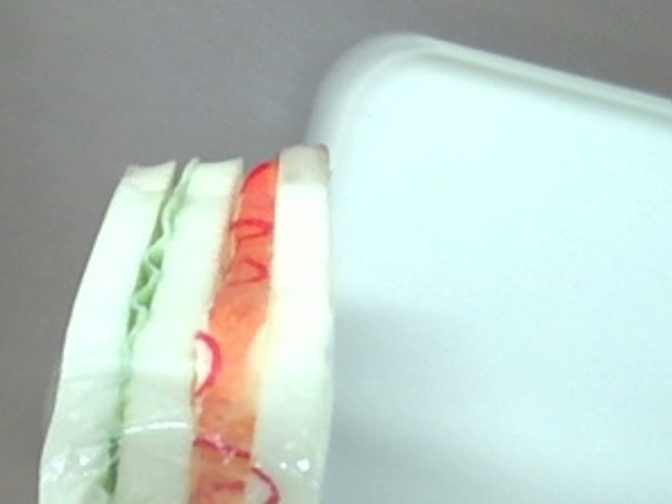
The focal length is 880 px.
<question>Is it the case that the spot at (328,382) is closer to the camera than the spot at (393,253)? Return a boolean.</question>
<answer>true</answer>
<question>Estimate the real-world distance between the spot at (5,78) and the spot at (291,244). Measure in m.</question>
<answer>That's roughly 0.250 metres.</answer>
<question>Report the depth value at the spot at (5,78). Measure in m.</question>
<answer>0.364 metres, roughly.</answer>
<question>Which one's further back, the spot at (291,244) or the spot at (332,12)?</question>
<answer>The spot at (332,12) sits farther back.</answer>
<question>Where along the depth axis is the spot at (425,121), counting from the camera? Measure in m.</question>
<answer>About 0.369 metres from the camera.</answer>
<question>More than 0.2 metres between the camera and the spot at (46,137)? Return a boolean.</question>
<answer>true</answer>
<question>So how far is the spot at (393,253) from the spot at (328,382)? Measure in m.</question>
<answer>Approximately 0.226 metres.</answer>
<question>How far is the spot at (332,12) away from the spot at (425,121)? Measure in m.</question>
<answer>I get 0.057 metres.</answer>
